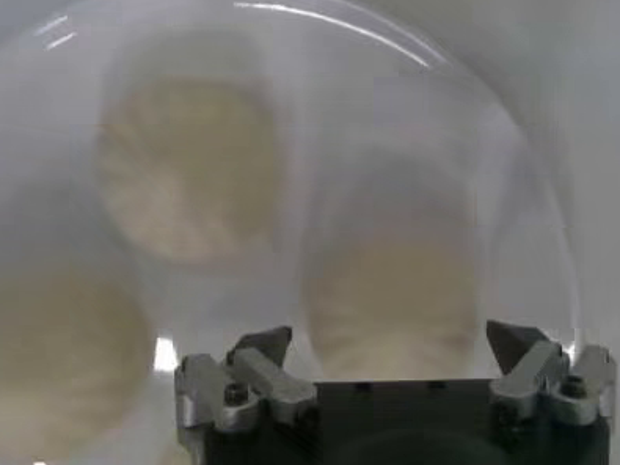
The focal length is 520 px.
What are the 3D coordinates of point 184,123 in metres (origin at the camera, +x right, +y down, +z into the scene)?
(-0.058, -0.051, 0.252)

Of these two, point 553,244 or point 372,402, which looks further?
point 553,244

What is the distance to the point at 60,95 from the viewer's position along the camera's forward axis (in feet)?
0.803

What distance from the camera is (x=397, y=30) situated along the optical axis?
25.1 cm

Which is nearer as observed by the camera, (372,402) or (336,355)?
(372,402)

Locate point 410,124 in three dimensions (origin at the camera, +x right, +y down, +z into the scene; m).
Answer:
(0.050, -0.053, 0.250)

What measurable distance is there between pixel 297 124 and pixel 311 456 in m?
0.161

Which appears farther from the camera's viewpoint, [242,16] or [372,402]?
[242,16]

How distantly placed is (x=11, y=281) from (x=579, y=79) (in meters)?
0.295

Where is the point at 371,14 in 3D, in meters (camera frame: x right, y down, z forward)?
(0.031, -0.107, 0.252)

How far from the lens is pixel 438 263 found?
0.828 feet

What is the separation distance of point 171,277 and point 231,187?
51 mm

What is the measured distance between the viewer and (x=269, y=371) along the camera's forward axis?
0.169 meters

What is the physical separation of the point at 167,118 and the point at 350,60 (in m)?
0.091

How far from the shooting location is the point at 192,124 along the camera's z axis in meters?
0.253

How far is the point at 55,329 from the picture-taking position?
25.7 centimetres

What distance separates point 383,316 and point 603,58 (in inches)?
7.06

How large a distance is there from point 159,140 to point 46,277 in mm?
81

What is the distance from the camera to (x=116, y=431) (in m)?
0.259

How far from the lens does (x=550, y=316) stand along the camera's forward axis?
25.0 cm

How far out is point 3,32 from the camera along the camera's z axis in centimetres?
26.0
